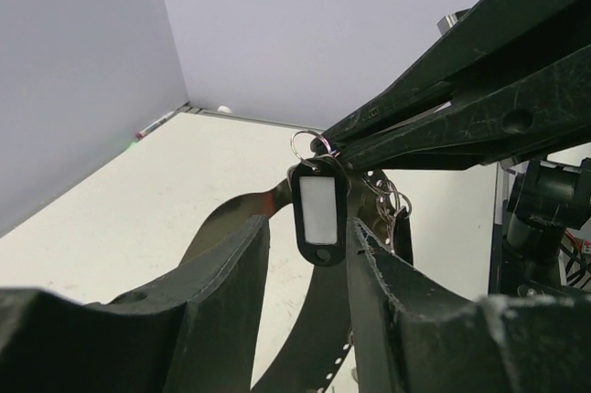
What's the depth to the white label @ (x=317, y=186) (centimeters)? 16.0
